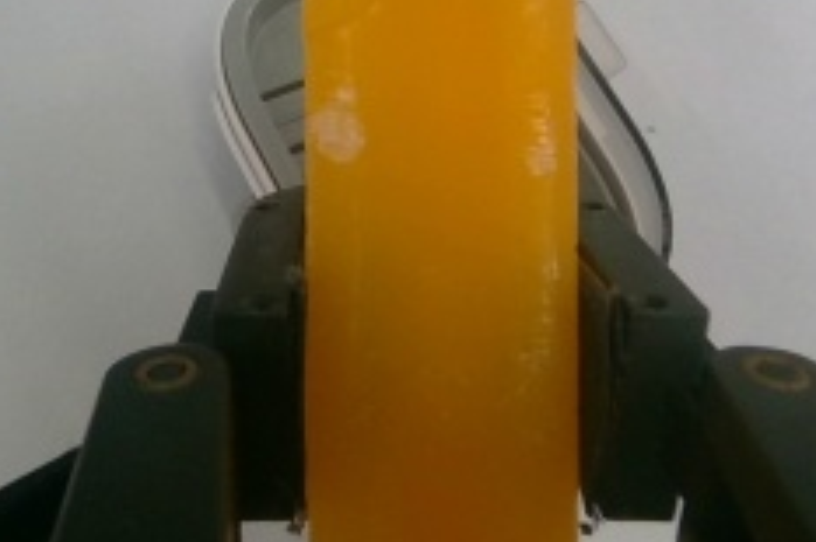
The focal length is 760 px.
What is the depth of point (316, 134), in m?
0.08
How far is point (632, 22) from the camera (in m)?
0.25
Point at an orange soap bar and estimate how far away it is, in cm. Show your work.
Location: (439, 138)
Edge pixels: (311, 238), (577, 236)
Apparent size = √((577 − 311)² + (238 − 236)²) = 266 px
True size ≈ 2.9 cm
Depth = focal length × true size / apparent size = 760 × 2.9 / 266 = 8.3 cm
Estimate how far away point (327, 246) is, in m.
0.08
